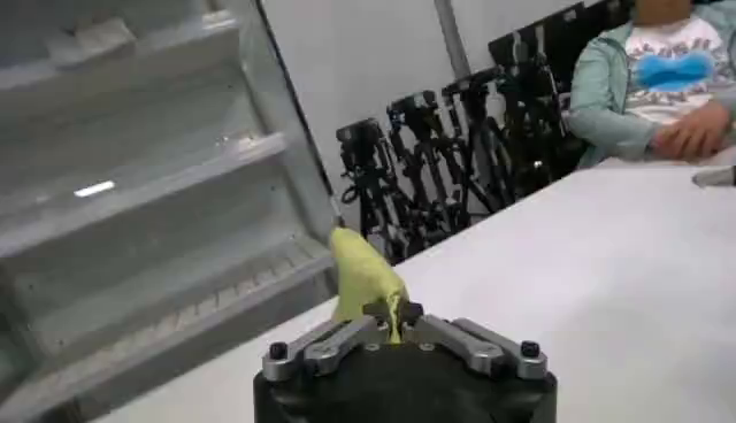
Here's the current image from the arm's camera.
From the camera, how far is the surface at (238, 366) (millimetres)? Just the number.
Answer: 543
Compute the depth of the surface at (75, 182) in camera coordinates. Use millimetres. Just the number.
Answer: 1179
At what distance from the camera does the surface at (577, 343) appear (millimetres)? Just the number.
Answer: 346
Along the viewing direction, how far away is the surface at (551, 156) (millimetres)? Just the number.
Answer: 1455
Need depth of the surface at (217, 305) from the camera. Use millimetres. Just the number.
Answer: 1031
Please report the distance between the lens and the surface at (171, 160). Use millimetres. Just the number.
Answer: 1284
